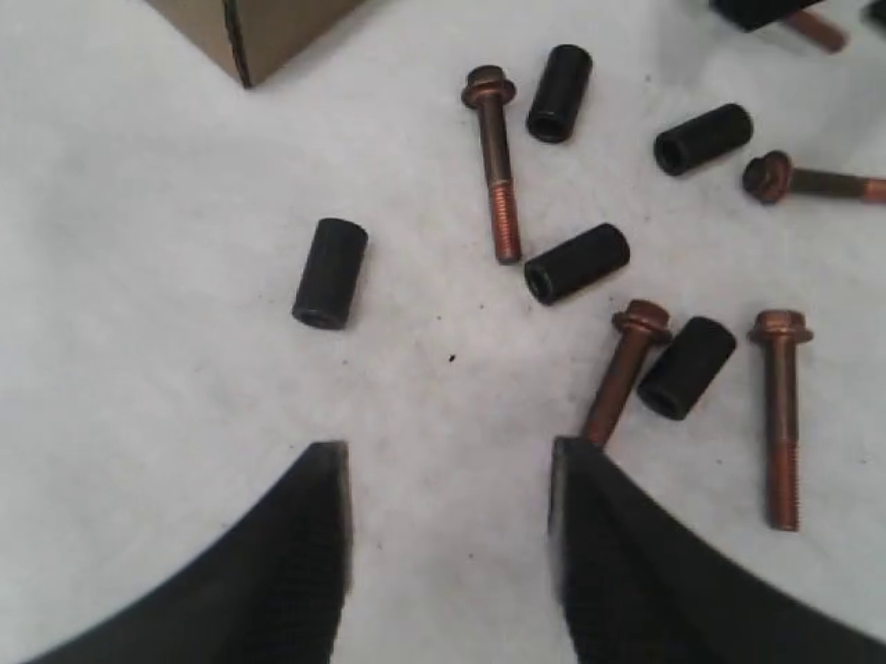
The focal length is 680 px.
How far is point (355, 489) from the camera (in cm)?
21.0
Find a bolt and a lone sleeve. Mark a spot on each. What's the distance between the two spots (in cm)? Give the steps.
Bolt: at (623, 368), depth ≈ 22.1 cm
Lone sleeve: at (332, 273), depth ≈ 21.1 cm
Offset across the image ≈ 9.7 cm
Depth offset = 22.1 - 21.1 = 1.0 cm
Straight-line distance = √(offset across the image² + depth offset²) = √(9.7² + 1.0²) = 9.8 cm
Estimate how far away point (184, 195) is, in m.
0.230
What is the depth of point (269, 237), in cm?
23.0
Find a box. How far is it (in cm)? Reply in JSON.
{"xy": [251, 29], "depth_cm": 22.2}
